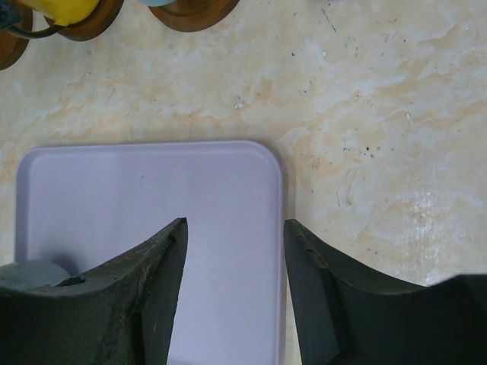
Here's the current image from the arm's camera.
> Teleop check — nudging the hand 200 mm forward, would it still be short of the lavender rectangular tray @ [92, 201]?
no
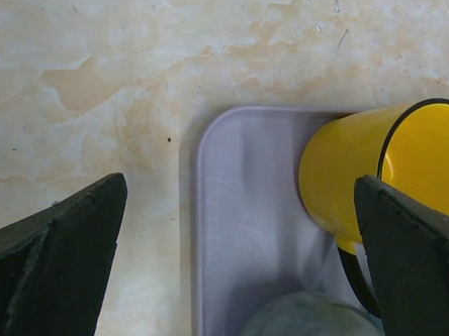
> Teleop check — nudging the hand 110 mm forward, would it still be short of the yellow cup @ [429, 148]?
no
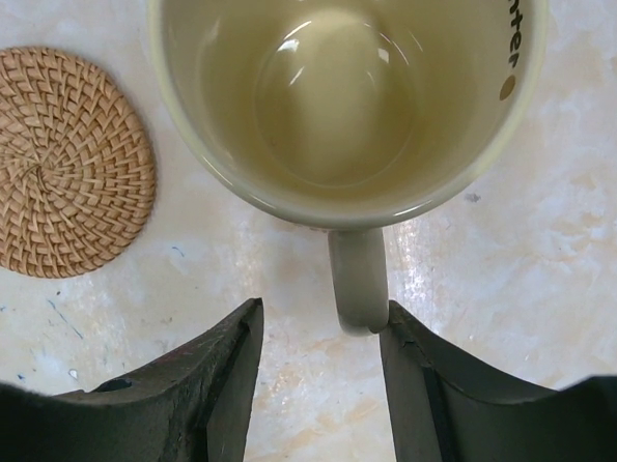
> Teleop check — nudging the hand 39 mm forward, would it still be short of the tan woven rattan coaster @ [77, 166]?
yes
